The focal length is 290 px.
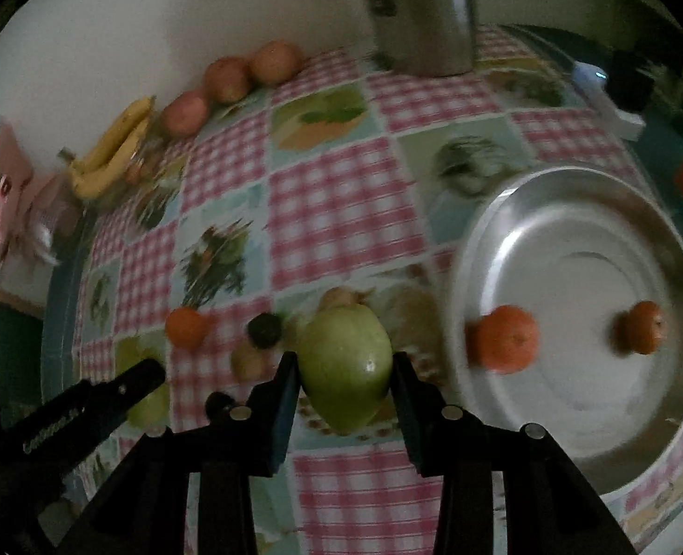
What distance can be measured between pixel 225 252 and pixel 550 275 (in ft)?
0.897

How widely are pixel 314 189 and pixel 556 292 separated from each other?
0.703ft

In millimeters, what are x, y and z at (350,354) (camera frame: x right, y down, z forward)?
(4, 29, 105)

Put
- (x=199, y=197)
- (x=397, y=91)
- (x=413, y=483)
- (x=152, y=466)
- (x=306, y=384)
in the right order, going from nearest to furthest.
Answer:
(x=152, y=466), (x=306, y=384), (x=413, y=483), (x=397, y=91), (x=199, y=197)

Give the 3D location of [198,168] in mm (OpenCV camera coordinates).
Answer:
(-184, -142, 317)

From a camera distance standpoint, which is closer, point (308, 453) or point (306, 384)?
point (306, 384)

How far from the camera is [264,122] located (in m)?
0.305

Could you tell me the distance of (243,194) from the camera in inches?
10.76

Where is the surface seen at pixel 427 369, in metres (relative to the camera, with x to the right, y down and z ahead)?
(0.056, 0.059, 0.172)

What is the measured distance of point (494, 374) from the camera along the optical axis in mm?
152

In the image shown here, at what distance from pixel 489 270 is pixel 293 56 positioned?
0.373m

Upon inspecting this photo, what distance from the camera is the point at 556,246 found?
0.167 metres

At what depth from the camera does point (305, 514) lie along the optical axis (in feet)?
0.508

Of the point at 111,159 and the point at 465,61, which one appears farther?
the point at 111,159

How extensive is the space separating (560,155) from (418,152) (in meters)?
0.138

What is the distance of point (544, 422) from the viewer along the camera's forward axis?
5.24 inches

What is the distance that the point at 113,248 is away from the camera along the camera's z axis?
1.100ft

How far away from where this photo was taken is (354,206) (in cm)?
22.8

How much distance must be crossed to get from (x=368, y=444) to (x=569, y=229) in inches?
8.52

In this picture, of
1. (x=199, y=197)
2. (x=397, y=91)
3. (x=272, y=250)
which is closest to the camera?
(x=272, y=250)

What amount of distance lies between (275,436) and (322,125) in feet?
0.943

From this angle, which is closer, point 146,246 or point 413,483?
point 413,483

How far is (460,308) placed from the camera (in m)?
0.148
